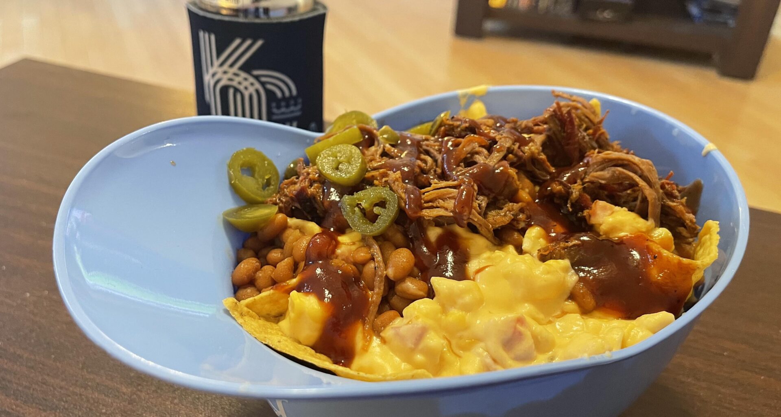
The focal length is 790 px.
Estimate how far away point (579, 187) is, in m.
0.379
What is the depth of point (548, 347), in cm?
31.5
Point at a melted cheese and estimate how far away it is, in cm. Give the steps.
Location: (489, 311)
Edges: (286, 333), (670, 314)
Apparent size = √((670 - 286)² + (333 - 314)²) = 384 px
Physical size ≈ 15.6 cm
Depth = focal length · physical size / apparent size = 790 · 15.6 / 384 = 32.1 cm
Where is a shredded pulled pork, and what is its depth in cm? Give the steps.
Location: (503, 176)
Edges: (287, 179), (700, 185)
Apparent size = √((700 - 287)² + (185 - 179)²) = 413 px
Physical size ≈ 19.9 cm
Depth = focal length · physical size / apparent size = 790 · 19.9 / 413 = 38.1 cm
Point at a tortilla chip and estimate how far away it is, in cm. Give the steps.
Location: (291, 346)
Edges: (223, 302), (429, 377)
Apparent size = √((429 - 223)² + (377 - 302)²) = 219 px
Physical size ≈ 8.7 cm
Depth = focal length · physical size / apparent size = 790 · 8.7 / 219 = 31.4 cm
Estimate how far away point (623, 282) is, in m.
0.338
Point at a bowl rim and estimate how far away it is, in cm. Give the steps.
Location: (376, 386)
Edges: (62, 297), (741, 259)
Apparent size = √((741 - 62)² + (297 - 259)²) = 680 px
Physical size ≈ 23.1 cm
Depth = focal length · physical size / apparent size = 790 · 23.1 / 680 = 26.8 cm
